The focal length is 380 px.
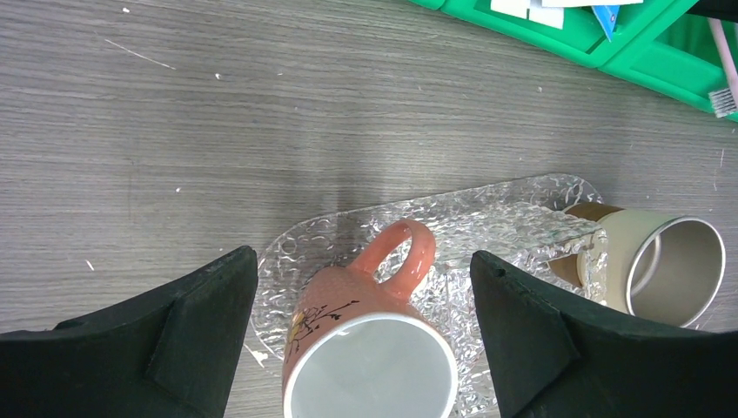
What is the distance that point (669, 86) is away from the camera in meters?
0.27

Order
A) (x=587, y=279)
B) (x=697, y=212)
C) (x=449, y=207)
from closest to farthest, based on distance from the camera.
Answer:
1. (x=587, y=279)
2. (x=449, y=207)
3. (x=697, y=212)

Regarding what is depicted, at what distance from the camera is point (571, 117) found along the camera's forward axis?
11.42 inches

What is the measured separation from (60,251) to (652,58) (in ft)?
1.28

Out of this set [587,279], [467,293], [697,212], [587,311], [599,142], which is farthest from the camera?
[697,212]

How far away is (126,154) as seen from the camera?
0.22 metres

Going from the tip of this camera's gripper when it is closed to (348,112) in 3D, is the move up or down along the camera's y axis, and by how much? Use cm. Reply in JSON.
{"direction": "up", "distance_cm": 8.2}

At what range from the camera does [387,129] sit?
0.839 ft

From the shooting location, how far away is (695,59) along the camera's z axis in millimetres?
252

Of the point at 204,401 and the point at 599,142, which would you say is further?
the point at 599,142

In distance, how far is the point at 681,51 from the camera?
0.25m

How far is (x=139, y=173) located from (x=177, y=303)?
0.553ft

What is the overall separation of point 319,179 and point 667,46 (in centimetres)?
24.3

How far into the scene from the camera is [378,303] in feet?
0.56

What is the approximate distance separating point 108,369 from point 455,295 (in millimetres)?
161

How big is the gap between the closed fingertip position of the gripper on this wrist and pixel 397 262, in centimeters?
12.5

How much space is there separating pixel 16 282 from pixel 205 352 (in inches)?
7.87

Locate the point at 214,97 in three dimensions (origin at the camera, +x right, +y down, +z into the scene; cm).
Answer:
(-9.3, -6.8, 22.5)

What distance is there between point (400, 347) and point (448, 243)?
0.07 meters

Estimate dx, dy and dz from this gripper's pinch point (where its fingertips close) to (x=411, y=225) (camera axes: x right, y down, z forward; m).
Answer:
(0.025, -0.011, 0.048)

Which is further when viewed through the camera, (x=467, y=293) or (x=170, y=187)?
(x=170, y=187)

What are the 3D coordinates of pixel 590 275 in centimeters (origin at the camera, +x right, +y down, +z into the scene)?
(12.8, 3.7, 21.5)

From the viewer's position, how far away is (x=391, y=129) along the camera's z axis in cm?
25.6

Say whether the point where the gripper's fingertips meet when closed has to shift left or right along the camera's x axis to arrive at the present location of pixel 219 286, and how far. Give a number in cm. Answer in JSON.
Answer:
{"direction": "left", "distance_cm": 4.2}

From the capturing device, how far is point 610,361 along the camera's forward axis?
0.208ft

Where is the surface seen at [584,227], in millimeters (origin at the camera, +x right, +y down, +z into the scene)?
(122, 9, 212)

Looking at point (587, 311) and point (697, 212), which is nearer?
point (587, 311)
